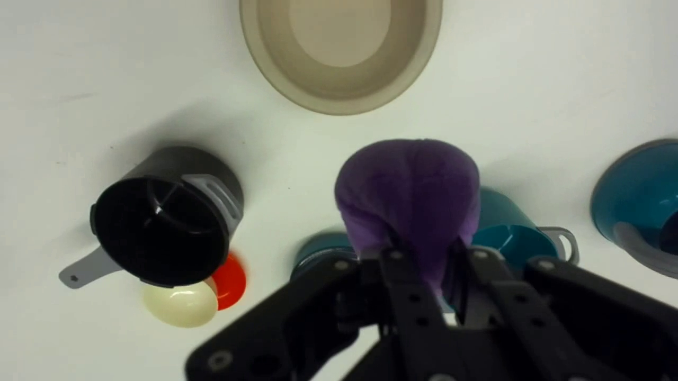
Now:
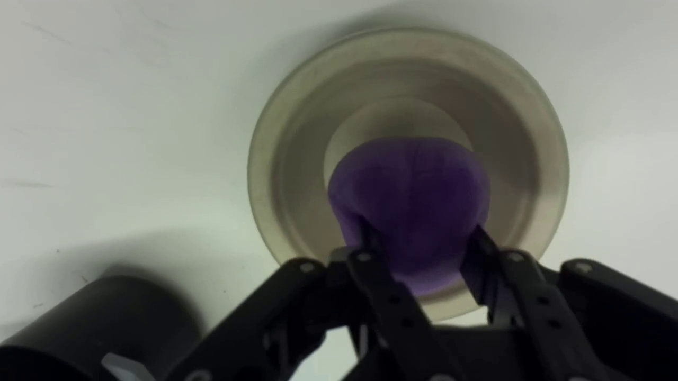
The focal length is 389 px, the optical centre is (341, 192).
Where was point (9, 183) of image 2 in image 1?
[61, 100]
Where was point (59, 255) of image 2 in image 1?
[113, 150]
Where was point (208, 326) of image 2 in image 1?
[238, 175]
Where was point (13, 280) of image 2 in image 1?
[81, 183]
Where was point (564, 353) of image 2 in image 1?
on the gripper
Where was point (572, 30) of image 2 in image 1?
out of view
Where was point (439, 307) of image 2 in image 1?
[390, 92]
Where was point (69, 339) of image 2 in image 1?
[155, 170]
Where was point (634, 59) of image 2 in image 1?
out of view
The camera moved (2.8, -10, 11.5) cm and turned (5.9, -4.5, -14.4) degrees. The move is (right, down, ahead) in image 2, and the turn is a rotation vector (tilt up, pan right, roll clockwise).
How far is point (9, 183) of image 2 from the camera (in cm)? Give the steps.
Same point in image 1: (61, 100)
Lens distortion: small
Corrected for the turn = (61, 100) rotated by (-5.9, 4.5, 14.4) degrees = (135, 87)
Shift in x = 135 − 9 = 126 px
Pixels from centre = 135 − 341 = -206 px
Depth = (focal length × move right − pixels from centre × move ahead) ÷ shift = (389 × 2.8 − (-206) × 11.5) ÷ 126 = (1089.2 − (-2369)) ÷ 126 = 3458.2 ÷ 126 = 27.4 cm
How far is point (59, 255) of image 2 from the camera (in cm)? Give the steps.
Same point in image 1: (113, 150)
Lens distortion: small
Corrected for the turn = (113, 150) rotated by (-5.9, 4.5, 14.4) degrees = (166, 142)
Shift in y = 142 − 255 = -113 px
Pixels from centre = 142 − 192 = -50 px
Depth = (focal length × move down − pixels from centre × move ahead) ÷ shift = (389 × (-10) − (-50) × 11.5) ÷ (-113) = (-3890 − (-575)) ÷ (-113) = -3315 ÷ (-113) = 29.3 cm
